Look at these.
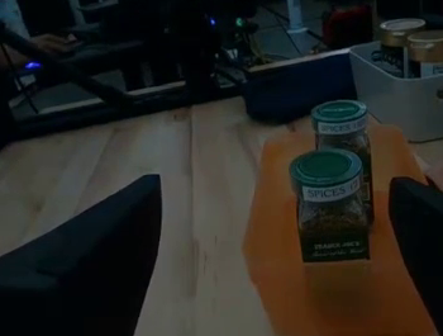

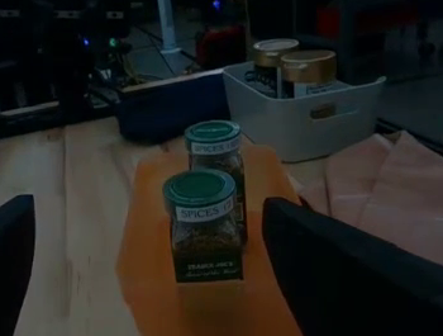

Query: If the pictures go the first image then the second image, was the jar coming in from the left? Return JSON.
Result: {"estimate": "no"}
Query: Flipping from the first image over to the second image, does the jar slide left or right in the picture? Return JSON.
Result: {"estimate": "left"}
